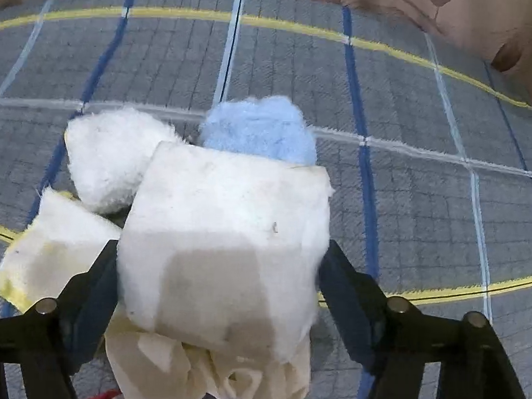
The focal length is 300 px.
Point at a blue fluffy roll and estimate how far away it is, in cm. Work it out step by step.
Pixel: (258, 131)
Edge pixels: (206, 114), (313, 134)
Apparent size = sqrt((313 - 206)**2 + (134 - 114)**2) = 109 px
Physical size ~ 6.1 cm
Distance from the camera = focal length * physical size / apparent size = 300 * 6.1 / 109 = 16.8 cm
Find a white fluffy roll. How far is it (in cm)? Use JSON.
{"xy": [111, 161], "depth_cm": 13.2}
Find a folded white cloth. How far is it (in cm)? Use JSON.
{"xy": [224, 239], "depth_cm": 9.6}
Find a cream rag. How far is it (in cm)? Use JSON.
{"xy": [204, 376], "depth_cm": 9.5}
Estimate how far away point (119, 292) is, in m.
0.094
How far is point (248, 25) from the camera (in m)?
0.242
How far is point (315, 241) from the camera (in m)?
0.096
